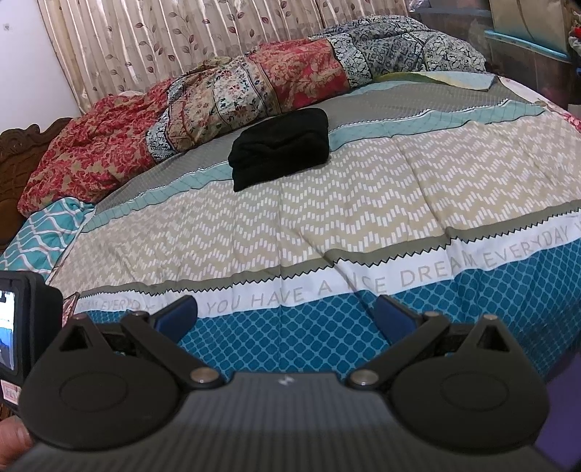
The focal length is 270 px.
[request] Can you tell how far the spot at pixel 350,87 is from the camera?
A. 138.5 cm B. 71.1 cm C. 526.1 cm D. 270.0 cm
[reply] B
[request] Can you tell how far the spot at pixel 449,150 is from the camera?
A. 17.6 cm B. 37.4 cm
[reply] B
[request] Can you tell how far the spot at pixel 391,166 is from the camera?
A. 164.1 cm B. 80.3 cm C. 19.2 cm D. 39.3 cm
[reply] D
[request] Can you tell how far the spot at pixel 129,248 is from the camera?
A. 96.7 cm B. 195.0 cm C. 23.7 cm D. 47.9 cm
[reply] D
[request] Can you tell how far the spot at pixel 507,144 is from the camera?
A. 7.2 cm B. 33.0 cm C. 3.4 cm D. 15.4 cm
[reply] B
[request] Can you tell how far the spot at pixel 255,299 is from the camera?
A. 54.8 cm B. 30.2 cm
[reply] B
